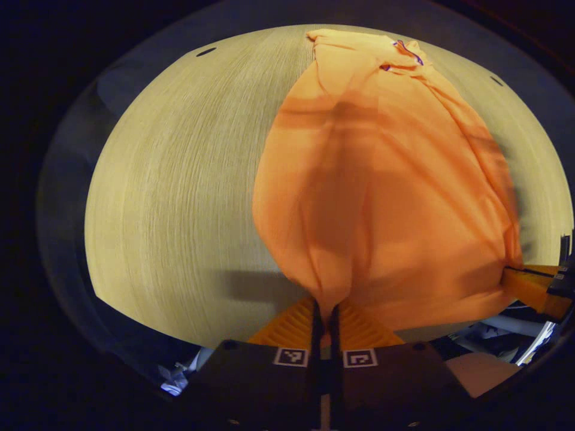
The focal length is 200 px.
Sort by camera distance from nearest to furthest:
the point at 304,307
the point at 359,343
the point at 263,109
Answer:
the point at 359,343
the point at 304,307
the point at 263,109

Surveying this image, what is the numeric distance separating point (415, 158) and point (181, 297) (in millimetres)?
258

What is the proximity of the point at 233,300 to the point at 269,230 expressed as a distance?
76 millimetres

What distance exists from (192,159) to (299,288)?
165mm

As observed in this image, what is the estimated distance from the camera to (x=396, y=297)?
0.388 feet

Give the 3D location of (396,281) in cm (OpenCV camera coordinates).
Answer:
(8.0, 5.7, 11.9)

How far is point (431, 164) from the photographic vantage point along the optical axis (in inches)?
5.01

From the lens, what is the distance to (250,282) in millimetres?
144

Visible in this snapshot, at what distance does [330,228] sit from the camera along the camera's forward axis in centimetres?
13.1

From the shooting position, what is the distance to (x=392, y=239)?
4.91 inches

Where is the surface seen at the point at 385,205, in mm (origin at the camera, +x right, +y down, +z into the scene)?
(73, -10, 131)

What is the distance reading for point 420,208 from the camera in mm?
125

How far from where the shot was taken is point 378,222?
129 mm

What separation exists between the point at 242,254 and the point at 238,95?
0.193 meters

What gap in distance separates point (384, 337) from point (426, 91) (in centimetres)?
29.4

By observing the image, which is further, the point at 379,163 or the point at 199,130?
the point at 199,130

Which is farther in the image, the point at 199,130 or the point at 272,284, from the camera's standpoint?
the point at 199,130

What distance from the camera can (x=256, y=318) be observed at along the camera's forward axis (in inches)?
5.43

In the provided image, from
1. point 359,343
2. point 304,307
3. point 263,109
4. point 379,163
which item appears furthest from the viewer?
point 263,109

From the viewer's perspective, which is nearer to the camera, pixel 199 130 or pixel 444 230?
pixel 444 230

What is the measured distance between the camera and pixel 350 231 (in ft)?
0.423

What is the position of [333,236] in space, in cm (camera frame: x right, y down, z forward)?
(3.2, 1.7, 13.0)

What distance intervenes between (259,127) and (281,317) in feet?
0.575
